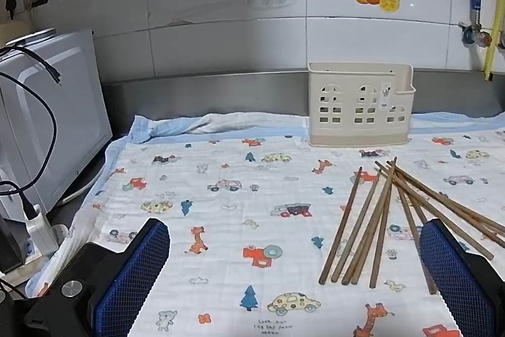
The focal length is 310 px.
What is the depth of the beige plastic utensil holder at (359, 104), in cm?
57.9
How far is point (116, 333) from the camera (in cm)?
6.3
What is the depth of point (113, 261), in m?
0.078
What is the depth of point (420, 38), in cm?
63.3
